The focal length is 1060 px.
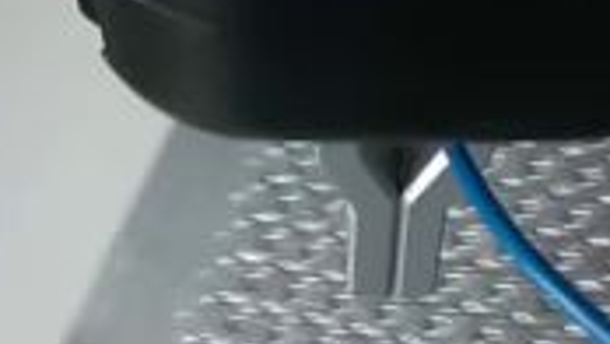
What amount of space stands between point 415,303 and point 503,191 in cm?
6.2

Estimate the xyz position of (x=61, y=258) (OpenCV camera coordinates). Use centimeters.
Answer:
(-31.0, 11.0, 135.3)

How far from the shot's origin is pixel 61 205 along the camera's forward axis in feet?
4.59

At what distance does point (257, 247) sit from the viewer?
451 millimetres

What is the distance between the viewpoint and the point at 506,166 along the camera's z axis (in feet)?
1.46

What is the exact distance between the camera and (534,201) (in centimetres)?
43.2

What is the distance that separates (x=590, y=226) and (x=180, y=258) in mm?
171

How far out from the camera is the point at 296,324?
424 millimetres

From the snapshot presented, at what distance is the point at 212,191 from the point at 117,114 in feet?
3.36

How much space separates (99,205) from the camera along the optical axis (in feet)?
4.55

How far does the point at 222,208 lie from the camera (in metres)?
0.47

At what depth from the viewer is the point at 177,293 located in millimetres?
447

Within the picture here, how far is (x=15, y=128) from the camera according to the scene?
4.912ft

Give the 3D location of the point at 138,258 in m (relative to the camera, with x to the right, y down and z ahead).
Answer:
(-0.073, 0.037, 0.462)

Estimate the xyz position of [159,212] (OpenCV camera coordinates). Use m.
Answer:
(-0.065, 0.018, 0.475)
